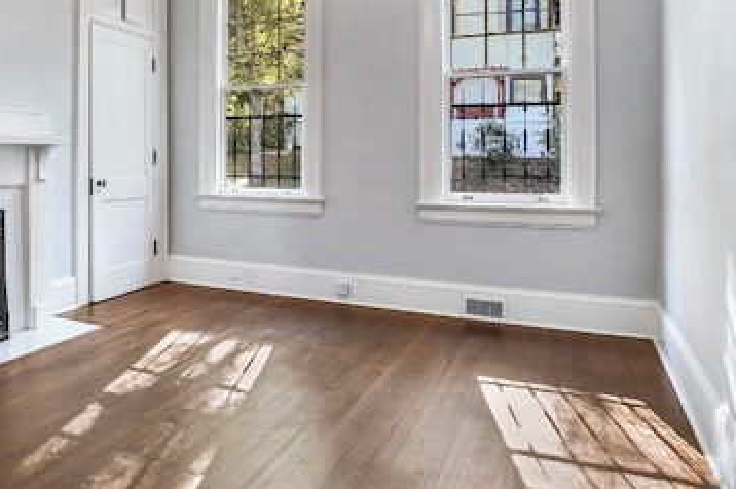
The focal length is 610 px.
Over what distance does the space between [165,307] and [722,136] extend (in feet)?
11.8

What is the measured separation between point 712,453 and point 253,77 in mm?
3900

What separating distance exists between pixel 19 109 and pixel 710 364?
158 inches

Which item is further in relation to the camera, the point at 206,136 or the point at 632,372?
the point at 206,136

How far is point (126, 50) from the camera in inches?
182

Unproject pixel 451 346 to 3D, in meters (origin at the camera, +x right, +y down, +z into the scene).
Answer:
(0.47, 0.60, 3.98)

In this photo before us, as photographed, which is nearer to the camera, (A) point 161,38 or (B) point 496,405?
(B) point 496,405

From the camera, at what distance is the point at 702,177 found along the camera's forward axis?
2896mm

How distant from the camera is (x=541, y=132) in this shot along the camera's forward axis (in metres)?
4.44

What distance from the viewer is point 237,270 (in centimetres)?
515

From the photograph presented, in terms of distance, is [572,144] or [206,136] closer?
[572,144]

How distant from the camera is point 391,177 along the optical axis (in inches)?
184

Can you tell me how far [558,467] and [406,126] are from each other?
8.76ft

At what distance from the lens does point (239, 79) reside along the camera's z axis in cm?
506

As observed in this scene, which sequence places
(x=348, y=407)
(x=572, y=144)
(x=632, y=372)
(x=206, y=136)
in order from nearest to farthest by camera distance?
(x=348, y=407) → (x=632, y=372) → (x=572, y=144) → (x=206, y=136)

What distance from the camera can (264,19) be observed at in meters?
4.93

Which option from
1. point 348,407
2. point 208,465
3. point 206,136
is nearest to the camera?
point 208,465

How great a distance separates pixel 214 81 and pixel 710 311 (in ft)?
12.6

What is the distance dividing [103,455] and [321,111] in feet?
10.2

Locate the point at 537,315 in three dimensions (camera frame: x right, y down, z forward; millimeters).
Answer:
(1095, 449, 4494)

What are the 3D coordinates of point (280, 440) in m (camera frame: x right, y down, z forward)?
(-0.38, 0.79, 2.58)

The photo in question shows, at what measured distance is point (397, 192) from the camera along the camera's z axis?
15.3ft

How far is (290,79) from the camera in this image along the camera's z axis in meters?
4.91
